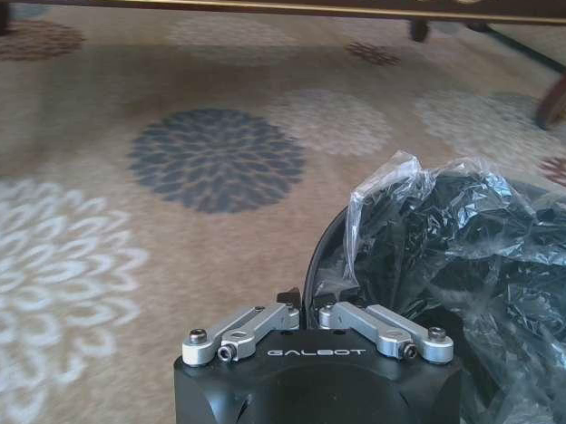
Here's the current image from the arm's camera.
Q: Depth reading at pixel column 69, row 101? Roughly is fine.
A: 84 centimeters.
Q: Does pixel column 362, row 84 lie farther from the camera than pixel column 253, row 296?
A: Yes.
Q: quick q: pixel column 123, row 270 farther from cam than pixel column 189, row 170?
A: No.
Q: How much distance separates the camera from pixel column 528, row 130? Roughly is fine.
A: 110 centimeters.
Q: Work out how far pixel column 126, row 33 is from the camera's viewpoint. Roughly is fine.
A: 116 centimeters.
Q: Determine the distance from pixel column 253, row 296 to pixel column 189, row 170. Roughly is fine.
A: 32 centimeters.
